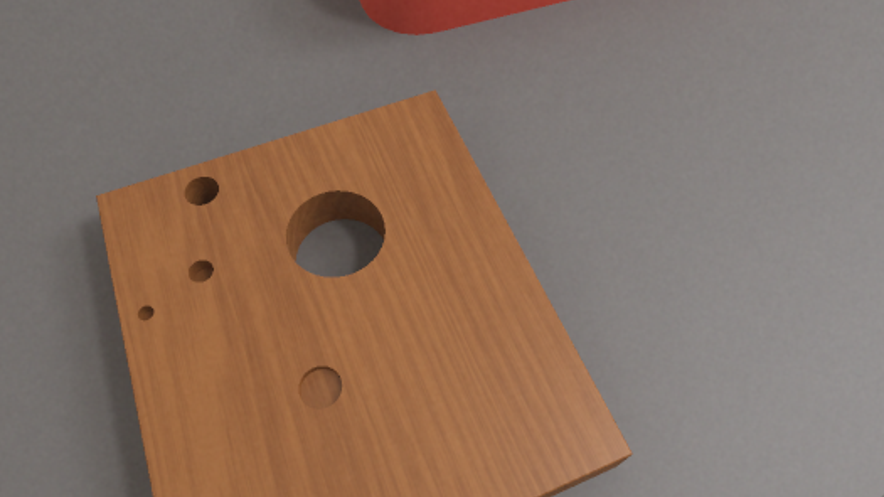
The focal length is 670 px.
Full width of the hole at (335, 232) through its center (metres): 0.047
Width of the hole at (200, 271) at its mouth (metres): 0.011
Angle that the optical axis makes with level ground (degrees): 62
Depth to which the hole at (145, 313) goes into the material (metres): 0.006
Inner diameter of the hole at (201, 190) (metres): 0.017
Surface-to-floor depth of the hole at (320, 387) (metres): 0.004
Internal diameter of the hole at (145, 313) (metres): 0.007
